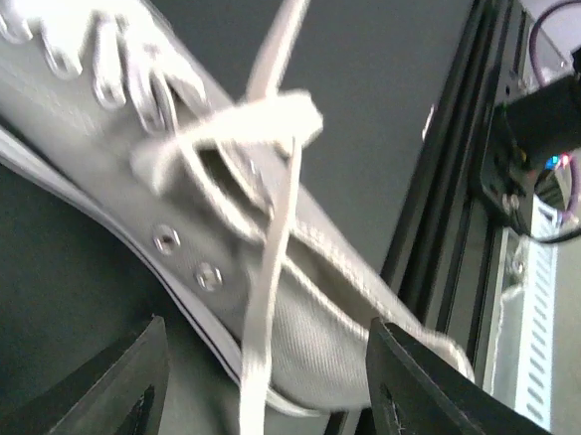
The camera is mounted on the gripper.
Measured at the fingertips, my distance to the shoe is 9.5 centimetres.
